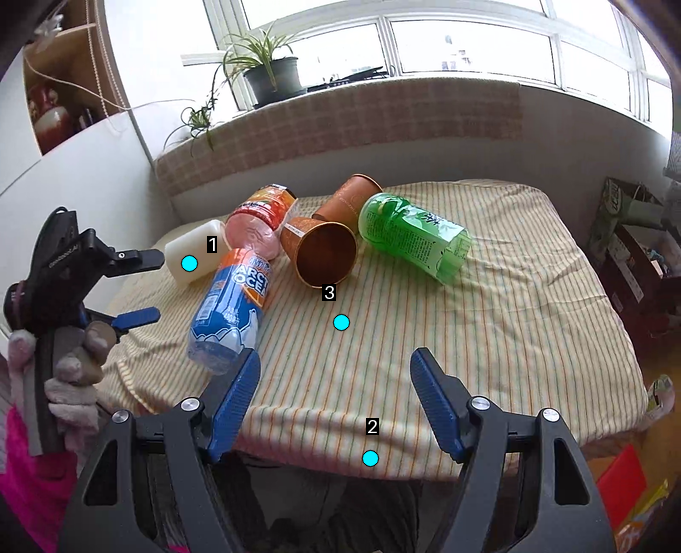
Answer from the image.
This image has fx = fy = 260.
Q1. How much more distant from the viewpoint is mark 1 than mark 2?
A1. 18.7 centimeters

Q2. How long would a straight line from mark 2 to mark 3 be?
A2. 13.2 centimeters

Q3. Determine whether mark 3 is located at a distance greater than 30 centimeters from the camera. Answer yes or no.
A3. no

